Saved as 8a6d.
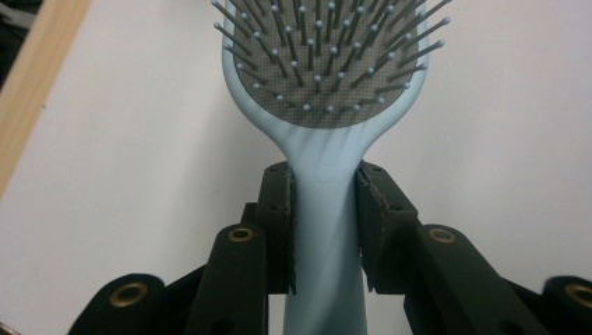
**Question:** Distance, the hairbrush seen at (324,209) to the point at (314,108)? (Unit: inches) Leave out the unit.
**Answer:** 1.2

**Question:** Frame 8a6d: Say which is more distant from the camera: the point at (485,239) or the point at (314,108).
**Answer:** point at (485,239)

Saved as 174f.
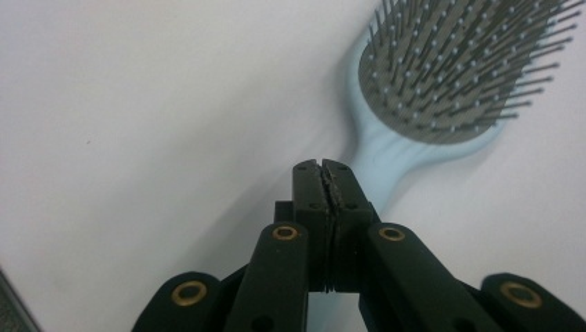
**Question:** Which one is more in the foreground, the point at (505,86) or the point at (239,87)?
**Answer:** point at (505,86)

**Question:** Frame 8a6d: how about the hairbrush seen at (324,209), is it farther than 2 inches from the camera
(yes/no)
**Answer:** Yes.

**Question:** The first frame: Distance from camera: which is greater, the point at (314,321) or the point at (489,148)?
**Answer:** point at (489,148)

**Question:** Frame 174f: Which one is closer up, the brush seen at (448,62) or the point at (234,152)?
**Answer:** brush seen at (448,62)

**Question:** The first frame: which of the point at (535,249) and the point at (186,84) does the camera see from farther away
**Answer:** point at (186,84)

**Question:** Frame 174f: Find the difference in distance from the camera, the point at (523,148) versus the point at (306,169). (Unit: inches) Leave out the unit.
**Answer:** 1.5

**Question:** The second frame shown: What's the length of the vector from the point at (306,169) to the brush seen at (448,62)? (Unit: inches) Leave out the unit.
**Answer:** 2.3

